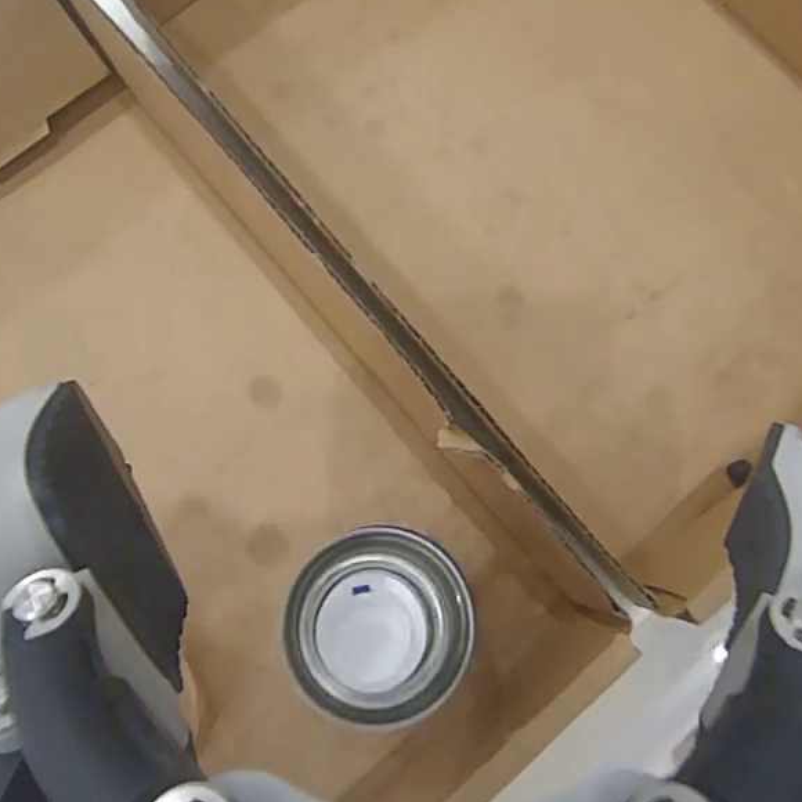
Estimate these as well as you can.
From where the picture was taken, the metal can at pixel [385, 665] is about 0.137 m away.
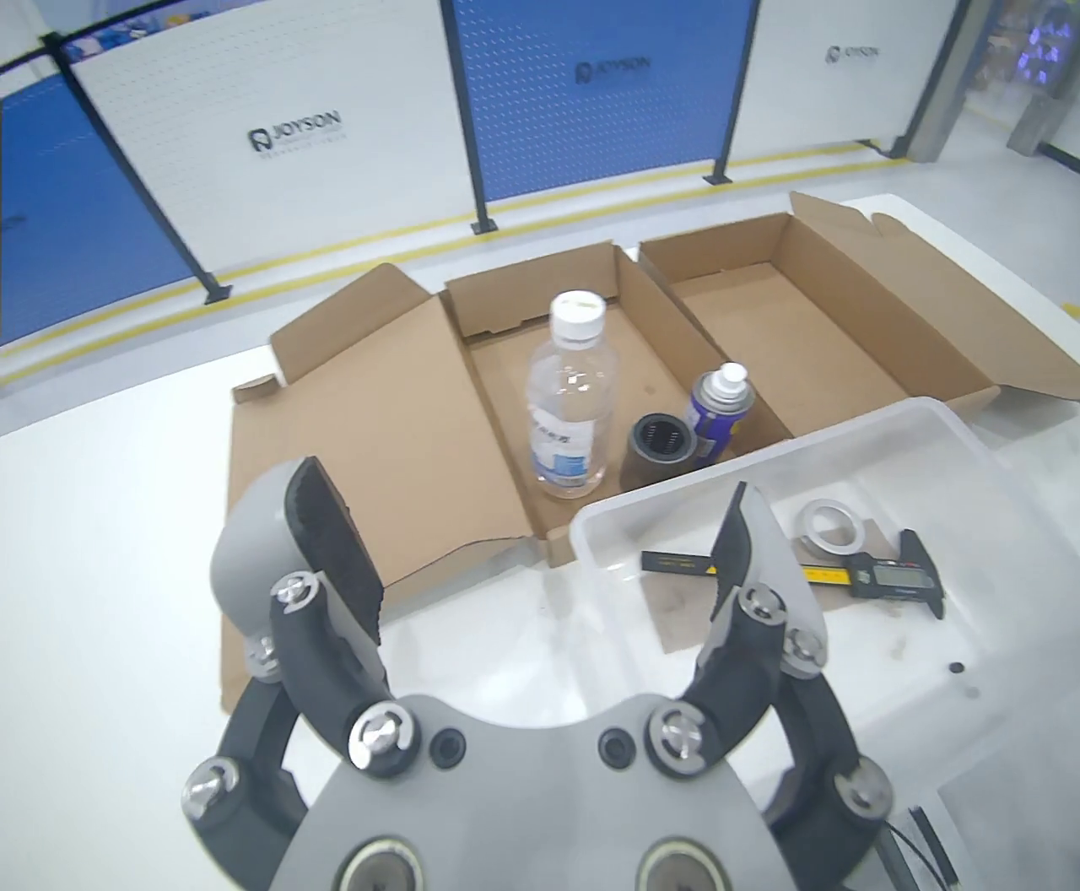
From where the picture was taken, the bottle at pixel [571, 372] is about 0.257 m away.
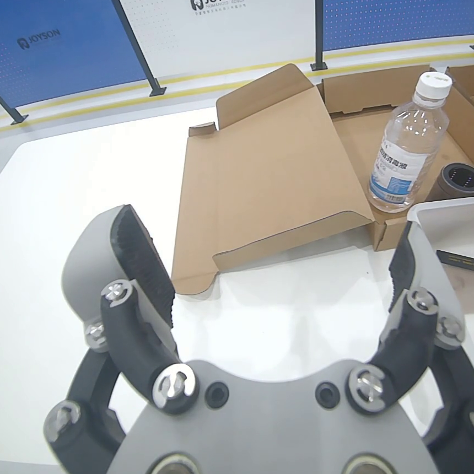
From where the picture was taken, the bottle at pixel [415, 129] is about 0.274 m away.
